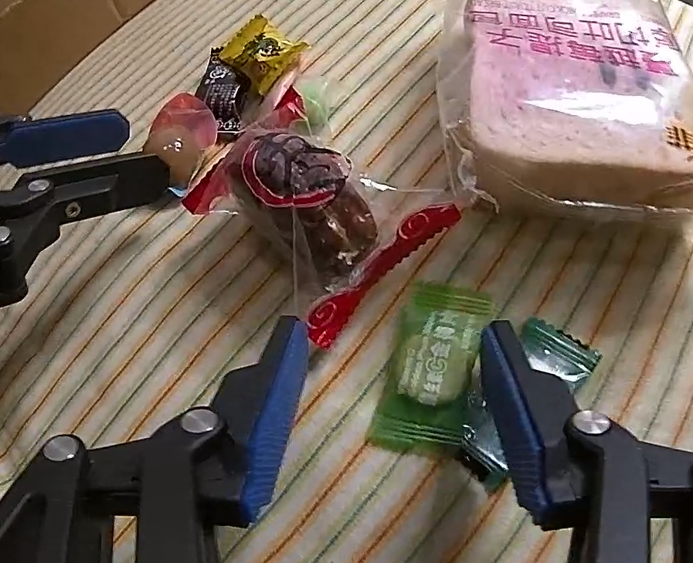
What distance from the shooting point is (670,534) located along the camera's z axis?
9.3cm

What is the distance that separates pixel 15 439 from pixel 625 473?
0.185 m

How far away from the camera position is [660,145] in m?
0.106

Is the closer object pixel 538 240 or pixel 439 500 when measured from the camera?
pixel 439 500

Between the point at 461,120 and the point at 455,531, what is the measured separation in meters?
0.113

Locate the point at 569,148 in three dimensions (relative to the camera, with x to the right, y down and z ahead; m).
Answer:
(0.060, -0.035, 0.114)

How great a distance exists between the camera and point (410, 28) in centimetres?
18.8

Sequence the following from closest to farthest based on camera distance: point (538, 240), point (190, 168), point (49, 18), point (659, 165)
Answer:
point (659, 165)
point (538, 240)
point (190, 168)
point (49, 18)

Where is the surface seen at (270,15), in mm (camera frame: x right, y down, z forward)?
(-41, -133, 212)

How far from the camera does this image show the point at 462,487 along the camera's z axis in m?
0.113

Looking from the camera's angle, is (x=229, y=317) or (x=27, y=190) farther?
(x=229, y=317)

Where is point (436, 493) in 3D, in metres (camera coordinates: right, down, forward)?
(0.022, 0.056, 0.114)

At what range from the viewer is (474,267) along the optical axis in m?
0.139

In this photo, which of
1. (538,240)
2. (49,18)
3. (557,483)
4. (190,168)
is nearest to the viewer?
(557,483)

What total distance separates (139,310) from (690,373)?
175mm

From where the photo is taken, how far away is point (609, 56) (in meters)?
0.119

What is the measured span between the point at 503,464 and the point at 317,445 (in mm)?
49

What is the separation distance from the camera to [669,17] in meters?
0.166

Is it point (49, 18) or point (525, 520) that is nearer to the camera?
point (525, 520)

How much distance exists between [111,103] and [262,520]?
20.0 centimetres

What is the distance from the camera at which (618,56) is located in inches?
4.64

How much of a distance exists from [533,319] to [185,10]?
0.809 ft

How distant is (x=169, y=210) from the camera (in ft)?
0.555
